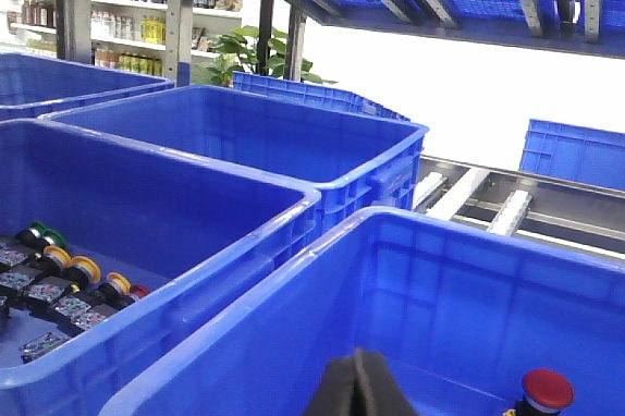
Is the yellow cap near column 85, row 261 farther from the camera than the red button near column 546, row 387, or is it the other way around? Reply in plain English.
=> Given the yellow cap near column 85, row 261 and the red button near column 546, row 387, the farther one from the lens is the yellow cap.
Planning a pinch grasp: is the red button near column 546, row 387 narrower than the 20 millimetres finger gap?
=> No.
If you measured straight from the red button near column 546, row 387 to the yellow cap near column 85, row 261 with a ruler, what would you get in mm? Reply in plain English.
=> The distance of the red button near column 546, row 387 from the yellow cap near column 85, row 261 is about 495 millimetres.
